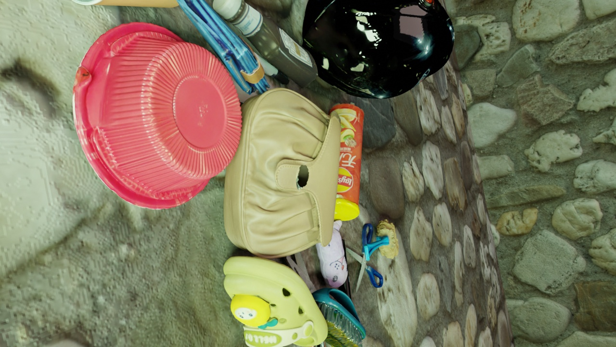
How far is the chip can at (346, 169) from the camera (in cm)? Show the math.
Edge pixels: (346, 103), (350, 220)
True size across the line of sight ≈ 21.1 cm
Size in pixels = √((350 - 346)² + (220 - 103)²) = 117 px
Focal length ≈ 440 px
Depth = focal length · true size / size in pixels = 440 · 21.1 / 117 = 79.4 cm
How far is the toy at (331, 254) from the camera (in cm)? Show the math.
Edge pixels: (333, 221), (341, 285)
True size across the line of sight ≈ 10.7 cm
Size in pixels = √((341 - 333)² + (285 - 221)²) = 64 px
Depth = focal length · true size / size in pixels = 440 · 10.7 / 64 = 73.6 cm
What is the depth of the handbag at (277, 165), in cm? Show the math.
Edge pixels: (287, 88), (271, 258)
True size across the line of sight ≈ 21.1 cm
Size in pixels = √((287 - 271)² + (258 - 88)²) = 171 px
Depth = focal length · true size / size in pixels = 440 · 21.1 / 171 = 54.3 cm
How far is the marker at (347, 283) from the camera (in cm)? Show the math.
Edge pixels: (342, 238), (349, 298)
True size across the line of sight ≈ 10.4 cm
Size in pixels = √((349 - 342)² + (298 - 238)²) = 60 px
Depth = focal length · true size / size in pixels = 440 · 10.4 / 60 = 76.3 cm
